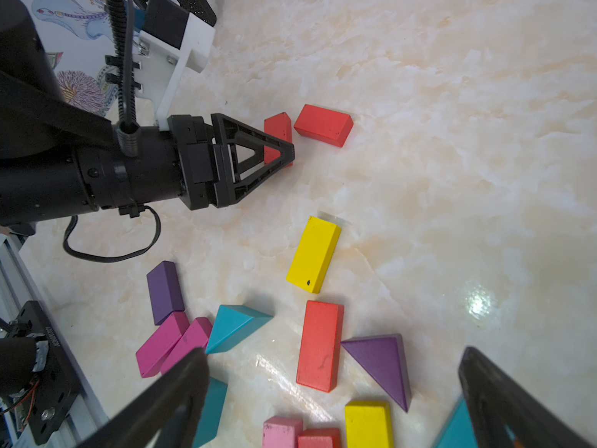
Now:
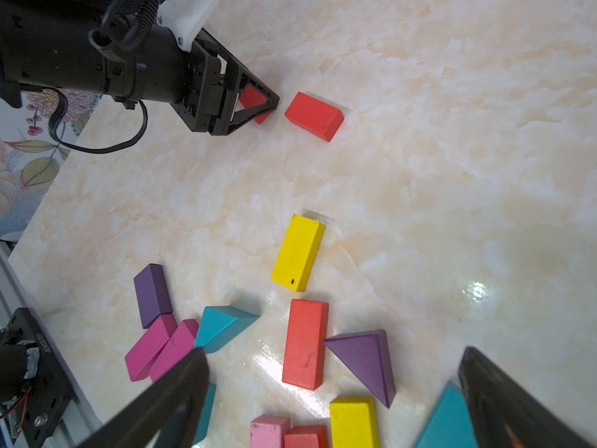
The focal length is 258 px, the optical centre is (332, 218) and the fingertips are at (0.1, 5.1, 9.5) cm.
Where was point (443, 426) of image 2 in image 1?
[461, 432]
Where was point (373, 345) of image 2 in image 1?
[392, 348]
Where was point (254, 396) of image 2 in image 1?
[266, 397]
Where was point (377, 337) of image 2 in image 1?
[395, 340]
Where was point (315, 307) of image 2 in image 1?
[331, 309]
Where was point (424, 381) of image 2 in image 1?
[441, 387]
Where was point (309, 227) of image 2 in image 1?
[326, 229]
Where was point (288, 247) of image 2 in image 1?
[304, 248]
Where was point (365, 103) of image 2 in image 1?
[383, 109]
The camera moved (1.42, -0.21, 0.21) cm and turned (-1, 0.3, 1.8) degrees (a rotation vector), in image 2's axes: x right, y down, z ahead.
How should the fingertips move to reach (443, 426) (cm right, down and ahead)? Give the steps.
In image 1: (461, 432)
Lens distortion: small
Corrected for the turn = (461, 432) rotated by (1, -0.3, -1.8) degrees = (464, 420)
Parallax in x = 464 − 443 = 21 px
Pixels from centre = 464 − 332 = 132 px
Depth = (focal length × move right − pixels from centre × move ahead) / parallax = (258 × 1.42 − 132 × 0.21) / 21 = (366.36 − 27.72) / 21 = 338.64 / 21 = 16.1 cm
Right of the camera ≈ 6.9 cm
Down from the camera ≈ 12.1 cm
From the fingertips = (right, down, depth) − fingertips = (6.9, 12.1, 16.1) − (0.1, 5.1, 9.5) = (6.8, 7.0, 6.6) cm
Between the fingers? no
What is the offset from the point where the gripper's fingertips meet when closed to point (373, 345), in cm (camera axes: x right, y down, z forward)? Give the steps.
In image 1: (392, 348)
Lens distortion: small
Corrected for the turn = (392, 348) rotated by (1, -0.3, -1.8) degrees = (394, 340)
Parallax in x = 394 − 373 = 21 px
Pixels from centre = 394 − 332 = 62 px
Depth = (focal length × move right − pixels from centre × move ahead) / parallax = (258 × 1.42 − 62 × 0.21) / 21 = (366.36 − 13.02) / 21 = 353.34 / 21 = 16.8 cm
Right of the camera ≈ 2.7 cm
Down from the camera ≈ 7.7 cm
From the fingertips = (right, down, depth) − fingertips = (2.7, 7.7, 16.8) − (0.1, 5.1, 9.5) = (2.6, 2.6, 7.3) cm
Between the fingers? no
